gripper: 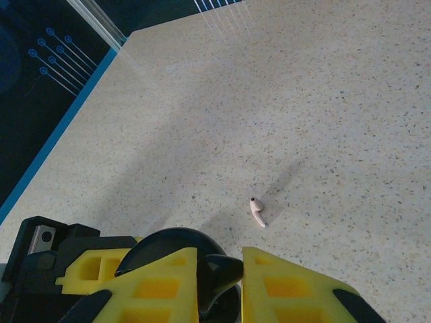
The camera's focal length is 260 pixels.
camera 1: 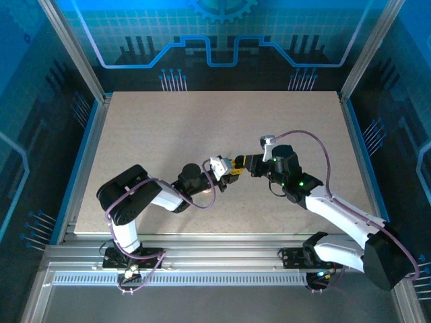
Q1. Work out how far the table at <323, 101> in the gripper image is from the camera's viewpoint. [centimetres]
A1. 31.9cm

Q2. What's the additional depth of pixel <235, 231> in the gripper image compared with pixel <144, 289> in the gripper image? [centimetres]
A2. 21.8cm

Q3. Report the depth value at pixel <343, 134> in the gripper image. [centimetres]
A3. 28.4cm

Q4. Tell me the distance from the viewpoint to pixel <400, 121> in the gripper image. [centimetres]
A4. 26.2cm

